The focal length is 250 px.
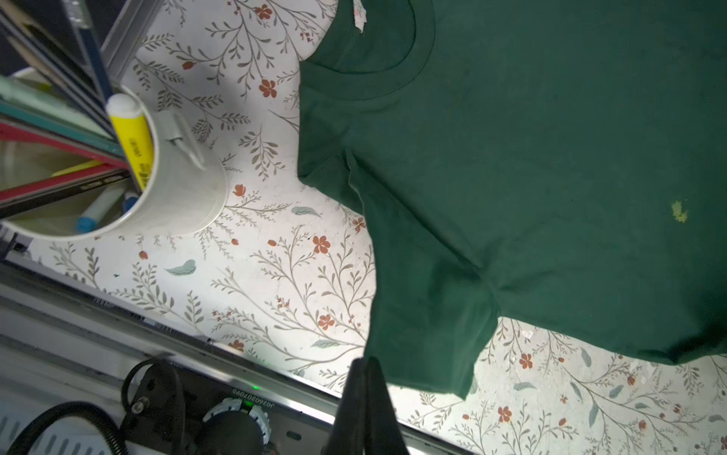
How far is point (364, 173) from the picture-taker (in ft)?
0.908

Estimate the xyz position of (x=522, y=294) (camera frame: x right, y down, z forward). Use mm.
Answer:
(189, 74, 303)

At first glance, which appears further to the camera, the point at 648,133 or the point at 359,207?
the point at 648,133

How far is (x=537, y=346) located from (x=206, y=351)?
1.224ft

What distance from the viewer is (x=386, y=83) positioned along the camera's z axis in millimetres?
285

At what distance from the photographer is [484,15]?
0.303m

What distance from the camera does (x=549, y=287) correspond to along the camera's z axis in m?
0.308

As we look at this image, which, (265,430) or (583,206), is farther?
(583,206)

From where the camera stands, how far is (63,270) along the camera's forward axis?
0.239 meters

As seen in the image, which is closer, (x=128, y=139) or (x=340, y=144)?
(x=128, y=139)

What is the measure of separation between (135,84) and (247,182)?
0.137 metres

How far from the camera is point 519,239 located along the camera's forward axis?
0.304 m

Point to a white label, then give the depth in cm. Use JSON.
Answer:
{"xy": [359, 15], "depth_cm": 28.3}

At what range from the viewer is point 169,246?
253 millimetres

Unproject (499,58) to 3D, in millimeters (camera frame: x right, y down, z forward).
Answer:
(162, -189, 305)

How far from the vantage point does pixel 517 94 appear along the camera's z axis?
1.004 feet

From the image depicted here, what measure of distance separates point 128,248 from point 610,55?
59.5 centimetres

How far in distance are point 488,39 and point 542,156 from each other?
145 mm
